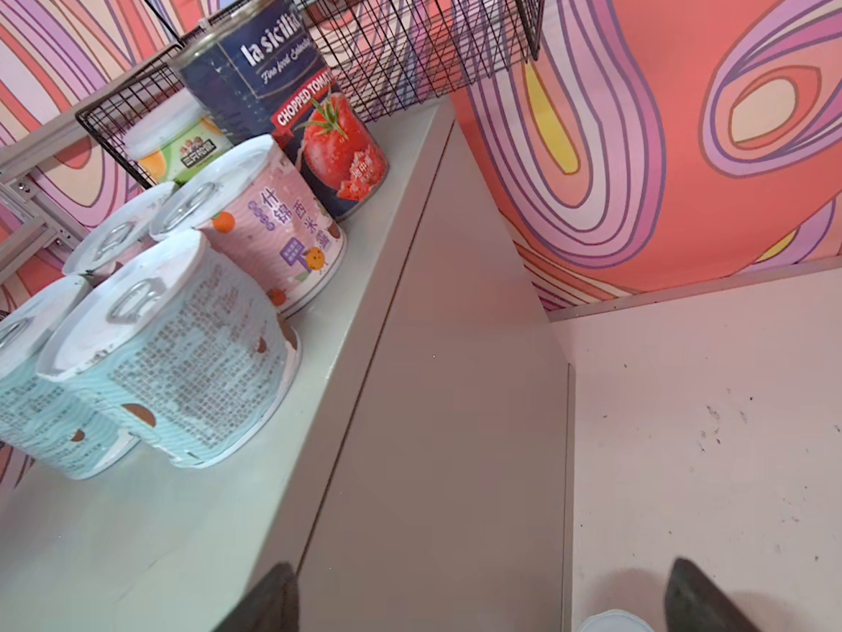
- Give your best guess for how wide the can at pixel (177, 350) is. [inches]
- 3.5 inches
